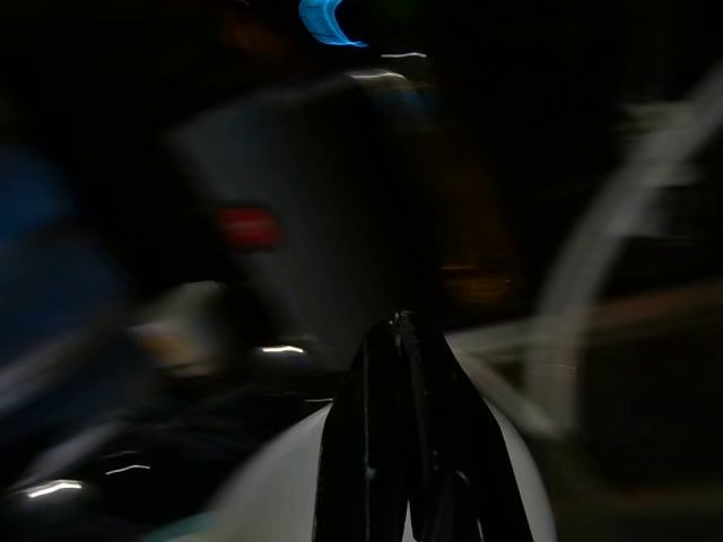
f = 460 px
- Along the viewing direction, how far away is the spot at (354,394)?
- Maybe 0.08 m.
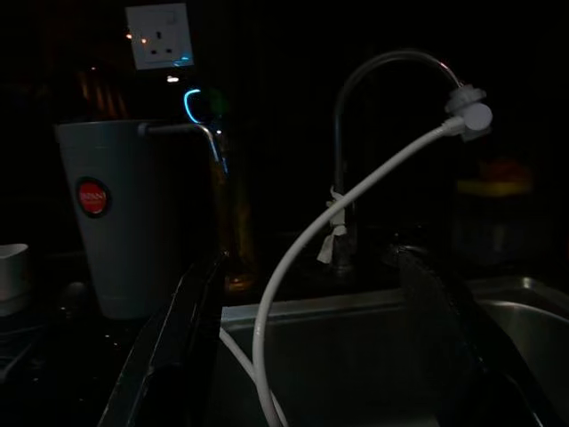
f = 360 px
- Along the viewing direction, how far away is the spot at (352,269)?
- Maybe 0.54 m.
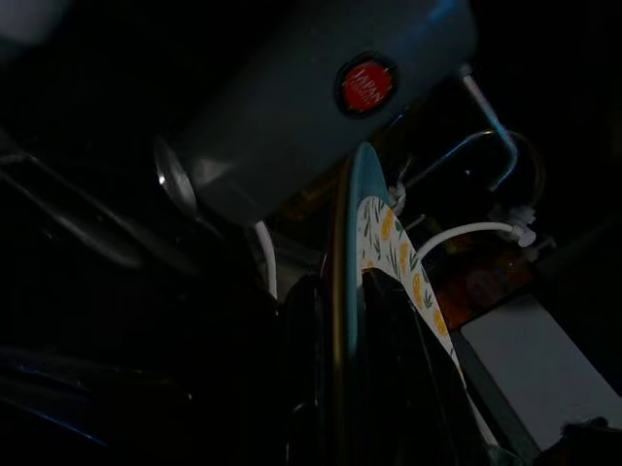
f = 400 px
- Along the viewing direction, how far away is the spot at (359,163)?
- Maybe 0.13 m.
